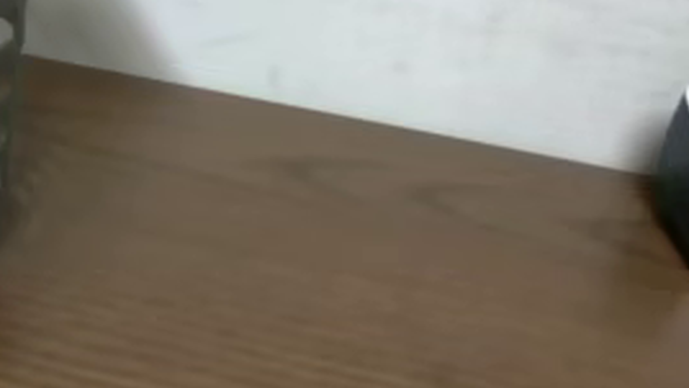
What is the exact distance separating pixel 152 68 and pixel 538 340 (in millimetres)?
351

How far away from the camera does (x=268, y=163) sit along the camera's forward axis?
0.533 m

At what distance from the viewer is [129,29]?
1.979 feet

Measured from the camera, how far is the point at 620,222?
0.553 metres

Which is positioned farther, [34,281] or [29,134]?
[29,134]

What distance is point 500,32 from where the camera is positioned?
591 millimetres

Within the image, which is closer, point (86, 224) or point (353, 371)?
point (353, 371)

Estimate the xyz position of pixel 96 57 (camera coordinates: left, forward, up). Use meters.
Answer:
(0.182, 0.614, 0.099)

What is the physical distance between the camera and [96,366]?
0.341 meters

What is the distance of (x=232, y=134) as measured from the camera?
0.561 meters

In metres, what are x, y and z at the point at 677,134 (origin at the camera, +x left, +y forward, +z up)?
(-0.221, 0.562, 0.039)

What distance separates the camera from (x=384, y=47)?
0.600 m

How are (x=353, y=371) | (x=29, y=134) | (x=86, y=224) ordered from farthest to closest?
1. (x=29, y=134)
2. (x=86, y=224)
3. (x=353, y=371)

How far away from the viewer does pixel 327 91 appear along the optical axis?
0.617 metres

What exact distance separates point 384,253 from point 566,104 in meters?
0.225

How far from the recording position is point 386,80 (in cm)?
61.1

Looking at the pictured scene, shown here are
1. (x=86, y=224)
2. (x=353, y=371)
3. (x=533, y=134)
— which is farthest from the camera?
(x=533, y=134)

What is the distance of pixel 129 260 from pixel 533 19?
0.331 m

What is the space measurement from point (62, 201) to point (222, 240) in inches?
3.50

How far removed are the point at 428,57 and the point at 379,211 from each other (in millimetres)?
150

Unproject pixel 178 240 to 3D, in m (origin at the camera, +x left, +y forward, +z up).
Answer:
(0.087, 0.435, -0.024)

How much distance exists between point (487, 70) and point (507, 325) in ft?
0.777
